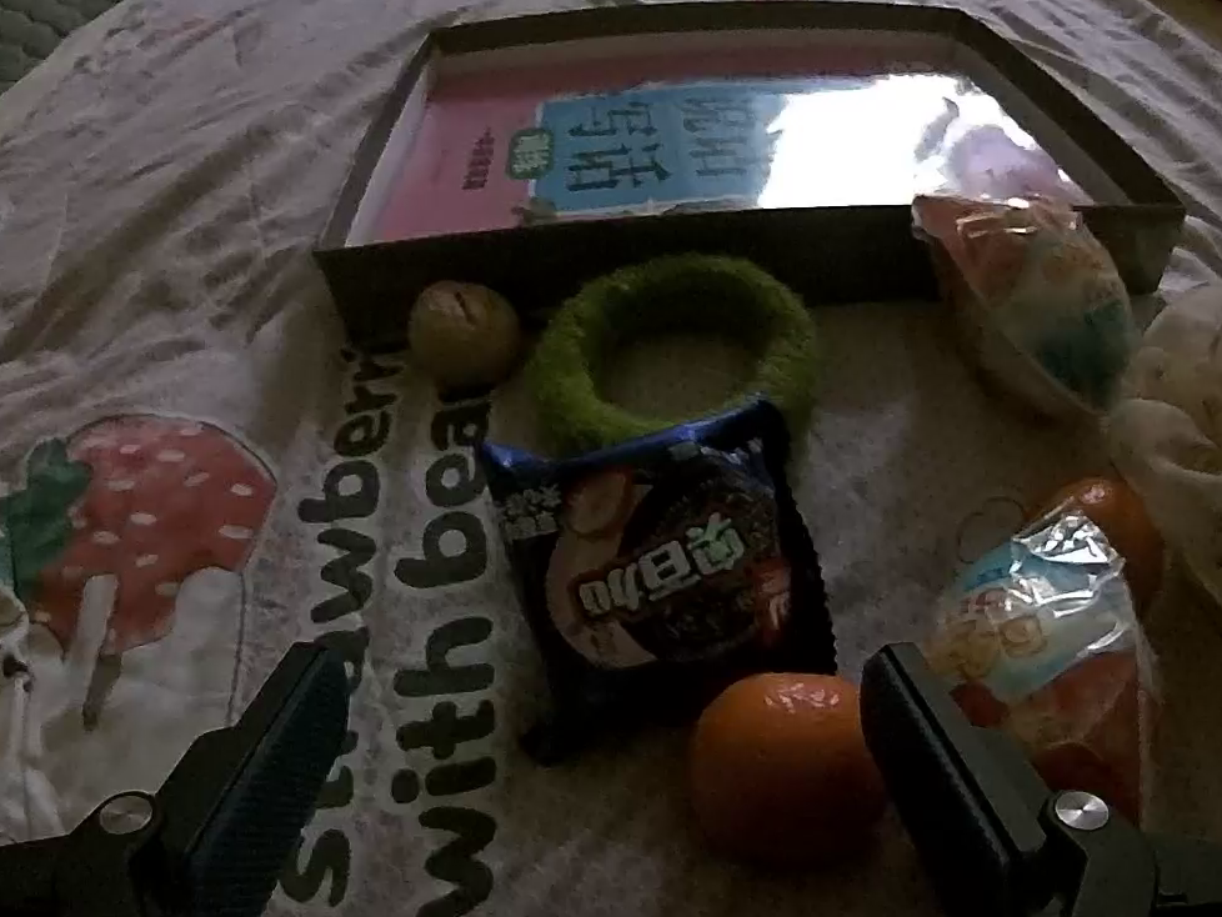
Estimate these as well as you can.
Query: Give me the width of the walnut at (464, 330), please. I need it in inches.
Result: Roughly 1.3 inches.
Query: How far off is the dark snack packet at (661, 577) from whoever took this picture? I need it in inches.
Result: Roughly 5.7 inches.
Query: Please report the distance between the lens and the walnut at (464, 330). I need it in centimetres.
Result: Roughly 20.6 centimetres.
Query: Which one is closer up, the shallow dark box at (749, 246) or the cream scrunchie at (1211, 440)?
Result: The cream scrunchie.
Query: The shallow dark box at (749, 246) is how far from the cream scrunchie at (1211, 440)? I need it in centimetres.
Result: Roughly 13.5 centimetres.
